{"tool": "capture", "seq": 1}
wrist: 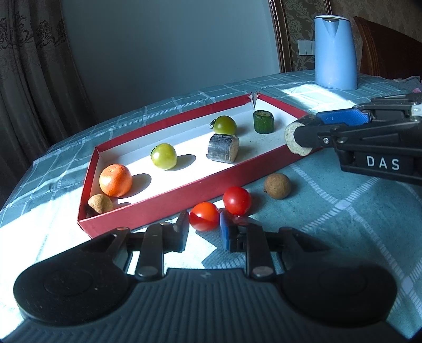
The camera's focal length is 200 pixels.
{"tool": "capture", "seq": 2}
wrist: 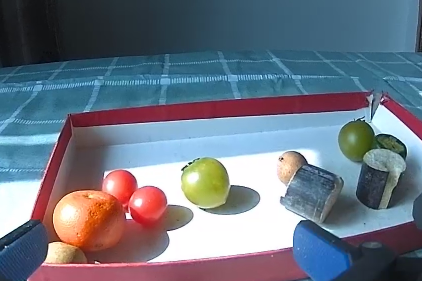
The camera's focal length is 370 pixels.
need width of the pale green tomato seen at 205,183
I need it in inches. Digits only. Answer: 1.3
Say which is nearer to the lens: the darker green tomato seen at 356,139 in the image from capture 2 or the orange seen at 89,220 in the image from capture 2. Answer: orange
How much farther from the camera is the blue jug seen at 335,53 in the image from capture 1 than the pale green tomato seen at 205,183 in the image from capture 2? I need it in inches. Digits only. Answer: 6.0
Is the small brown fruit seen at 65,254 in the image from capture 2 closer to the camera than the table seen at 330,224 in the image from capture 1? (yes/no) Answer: no
